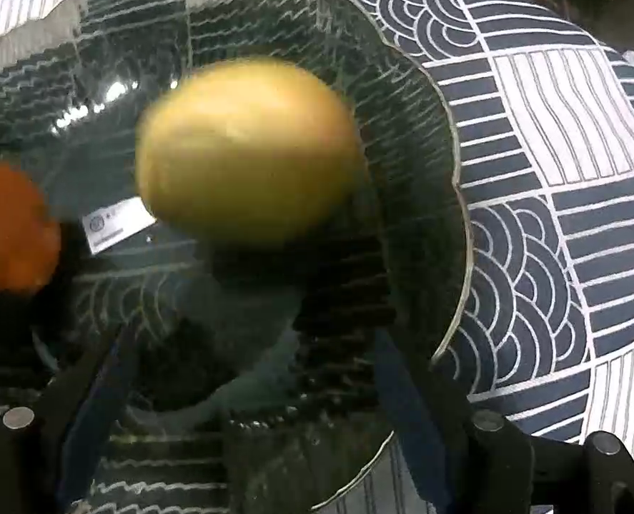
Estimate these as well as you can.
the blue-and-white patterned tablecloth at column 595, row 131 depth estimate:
17.3 centimetres.
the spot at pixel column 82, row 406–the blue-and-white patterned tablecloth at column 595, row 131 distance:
22.1 centimetres.
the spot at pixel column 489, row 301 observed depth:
15.7 centimetres.
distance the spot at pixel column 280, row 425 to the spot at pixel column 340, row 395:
2.5 centimetres.
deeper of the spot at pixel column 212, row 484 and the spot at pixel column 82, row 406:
The spot at pixel column 212, row 484.
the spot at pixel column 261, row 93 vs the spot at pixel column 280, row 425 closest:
The spot at pixel column 261, row 93.
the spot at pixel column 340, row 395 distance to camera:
15.4 centimetres.
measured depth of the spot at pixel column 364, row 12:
15.5 centimetres.
